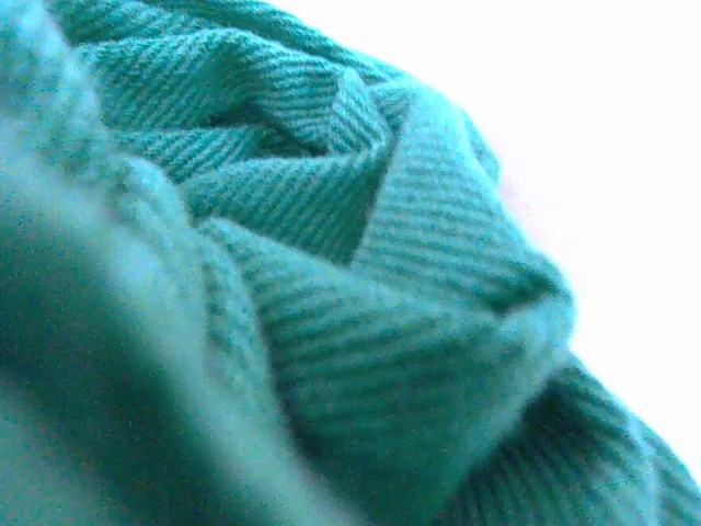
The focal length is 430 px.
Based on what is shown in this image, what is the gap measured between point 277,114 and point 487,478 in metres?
0.090

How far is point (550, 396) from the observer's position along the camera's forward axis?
0.221 ft

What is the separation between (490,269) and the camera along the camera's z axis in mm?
69

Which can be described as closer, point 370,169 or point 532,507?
point 532,507

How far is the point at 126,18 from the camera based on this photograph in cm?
11.1

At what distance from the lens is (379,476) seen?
0.063m

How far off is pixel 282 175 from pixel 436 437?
6.1 cm

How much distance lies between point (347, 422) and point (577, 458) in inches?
1.36

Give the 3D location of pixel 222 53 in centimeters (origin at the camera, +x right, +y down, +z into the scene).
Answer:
(-3.2, -5.3, 10.7)

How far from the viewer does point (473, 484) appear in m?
0.061

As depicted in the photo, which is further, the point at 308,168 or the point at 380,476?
the point at 308,168

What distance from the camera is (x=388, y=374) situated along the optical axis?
64 millimetres

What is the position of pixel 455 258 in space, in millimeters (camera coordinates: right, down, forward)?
(17, -2, 71)

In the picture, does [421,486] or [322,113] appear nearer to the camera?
[421,486]

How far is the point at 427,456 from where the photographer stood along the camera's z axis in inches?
2.49

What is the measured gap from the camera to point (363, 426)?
0.064 metres

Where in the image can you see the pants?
(329, 329)

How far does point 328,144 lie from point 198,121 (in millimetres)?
36
